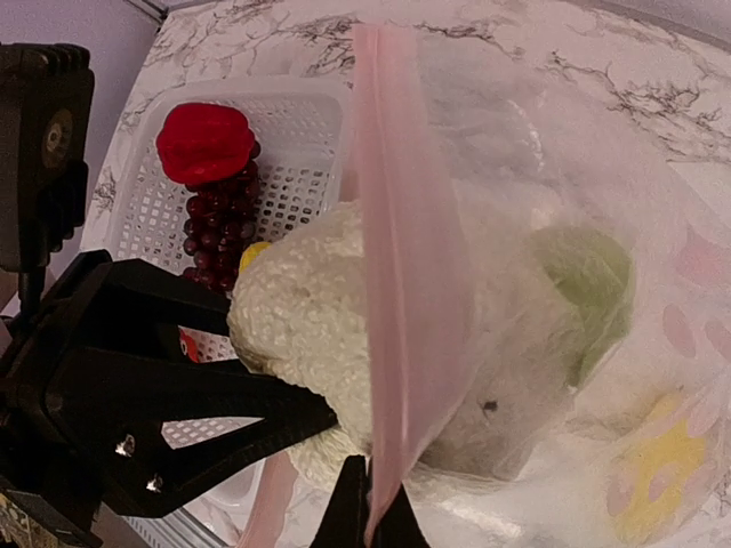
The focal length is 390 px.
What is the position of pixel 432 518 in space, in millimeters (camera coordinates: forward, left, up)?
(295, -67, -218)

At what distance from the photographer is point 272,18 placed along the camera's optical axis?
0.442m

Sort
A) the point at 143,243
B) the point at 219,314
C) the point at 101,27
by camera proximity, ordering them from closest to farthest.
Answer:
the point at 219,314
the point at 143,243
the point at 101,27

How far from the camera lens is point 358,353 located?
9.6 cm

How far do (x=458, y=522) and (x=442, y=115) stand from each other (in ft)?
1.186

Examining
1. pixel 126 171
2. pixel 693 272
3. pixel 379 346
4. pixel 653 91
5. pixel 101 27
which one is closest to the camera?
pixel 379 346

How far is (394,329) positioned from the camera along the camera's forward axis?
0.341 ft

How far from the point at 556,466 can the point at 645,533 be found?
0.367ft

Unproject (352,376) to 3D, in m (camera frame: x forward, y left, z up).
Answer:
(0.097, 0.001, -0.026)

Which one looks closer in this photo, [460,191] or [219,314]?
[219,314]

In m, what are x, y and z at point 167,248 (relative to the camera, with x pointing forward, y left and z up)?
(0.416, 0.216, 0.026)

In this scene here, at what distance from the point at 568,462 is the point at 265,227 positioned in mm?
358

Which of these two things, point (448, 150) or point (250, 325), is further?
point (448, 150)

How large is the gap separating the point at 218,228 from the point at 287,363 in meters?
0.294

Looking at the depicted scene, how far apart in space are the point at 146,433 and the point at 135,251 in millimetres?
342

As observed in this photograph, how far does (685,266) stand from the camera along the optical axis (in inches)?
9.30

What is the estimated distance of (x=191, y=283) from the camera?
129mm

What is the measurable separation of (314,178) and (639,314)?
31.5 centimetres

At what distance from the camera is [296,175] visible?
0.388 m

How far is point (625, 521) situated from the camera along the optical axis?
0.750 ft

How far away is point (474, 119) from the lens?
0.321 m

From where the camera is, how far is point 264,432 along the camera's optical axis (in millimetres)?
112
